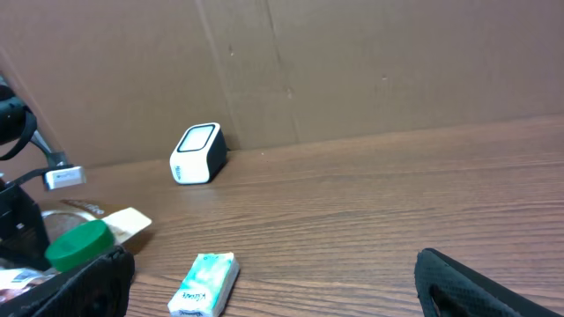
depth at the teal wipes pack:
11.3 inches
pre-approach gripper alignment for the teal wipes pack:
left 3.2 inches; down 7.1 inches
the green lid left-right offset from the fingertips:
left 9.1 inches
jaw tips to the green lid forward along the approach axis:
7.4 inches
